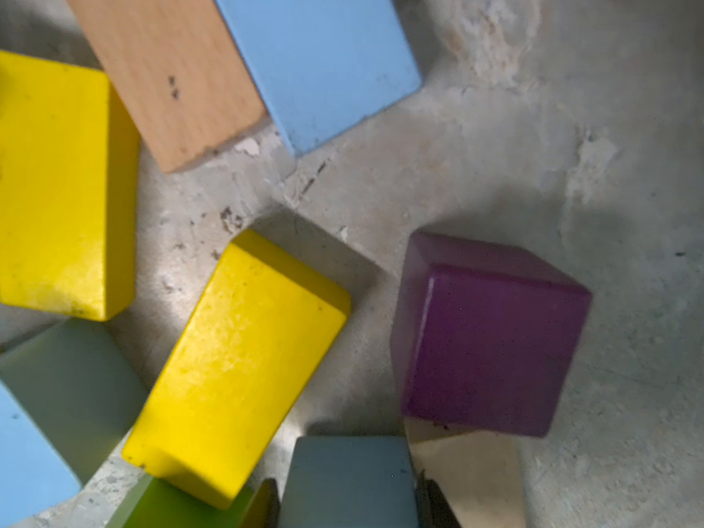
Operator: Pixel (188, 311) — depth?
Robot: 4.1 in
Operator: how far away is pixel (554, 220) from the camera in this shot
Robot: 3.8 in
Operator: Can you tell how far pixel (67, 338) is from the camera?
Robot: 3.5 in
Operator: From this vantage point, how far off is pixel (423, 510)?
Robot: 3.3 in
Operator: What depth does the camera see pixel (332, 275) at?
Robot: 4.0 in
Operator: pixel (421, 439) further than 8 in from cam
Yes or no?
Robot: No
Operator: How far away from the viewer does pixel (122, 193) sit?
Robot: 3.5 in
